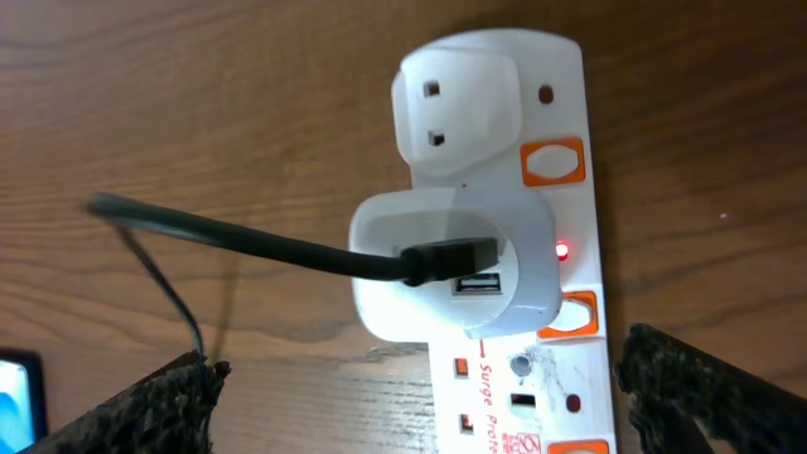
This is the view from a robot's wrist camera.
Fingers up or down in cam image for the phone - down
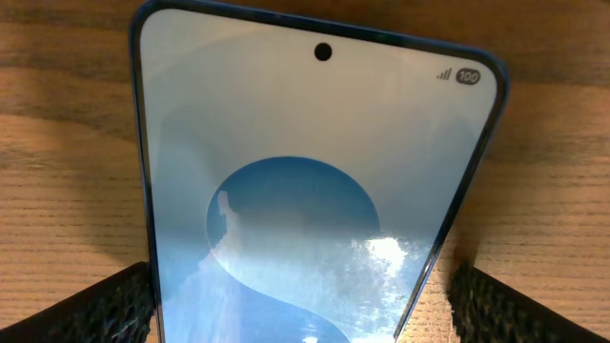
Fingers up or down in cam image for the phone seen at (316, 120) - up
